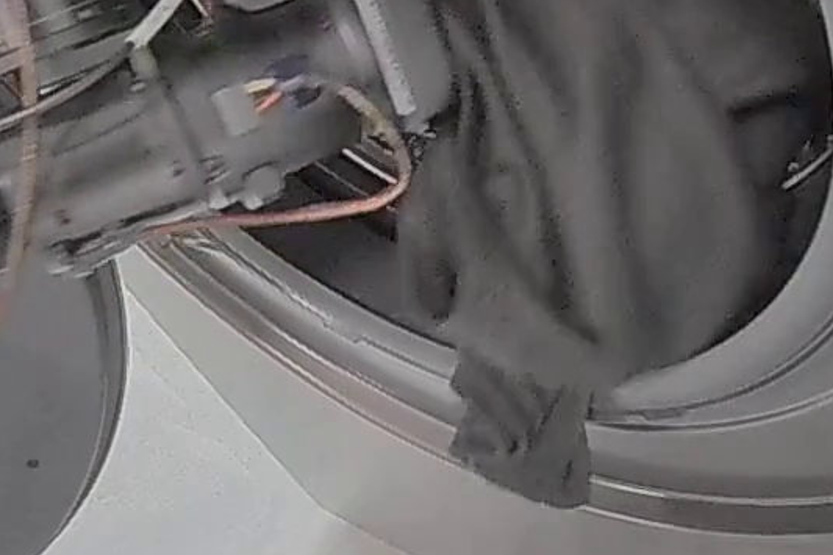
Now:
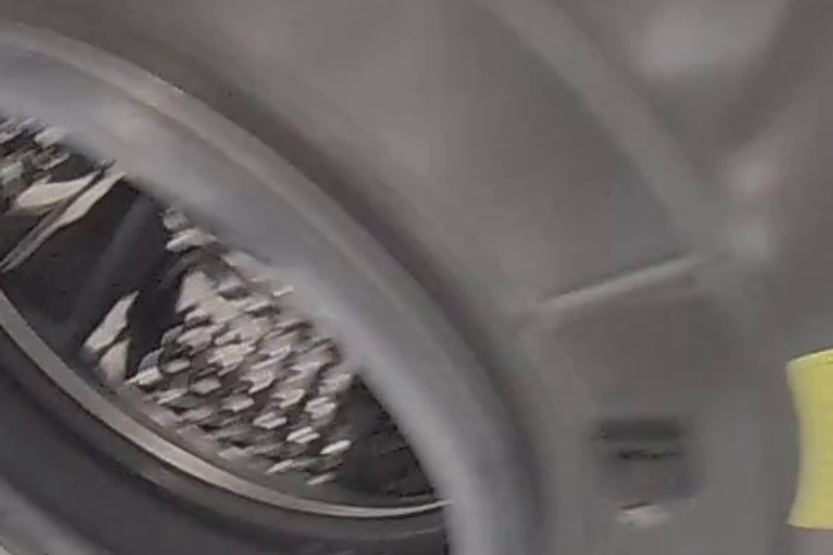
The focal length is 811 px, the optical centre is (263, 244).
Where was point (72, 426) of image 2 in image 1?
hidden
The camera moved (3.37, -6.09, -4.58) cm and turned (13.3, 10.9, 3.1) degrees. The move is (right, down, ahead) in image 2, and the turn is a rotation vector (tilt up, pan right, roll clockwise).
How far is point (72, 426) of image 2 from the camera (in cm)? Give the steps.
Match in image 1: hidden, so can't triangulate
Depth by eye ~ 43.7 cm
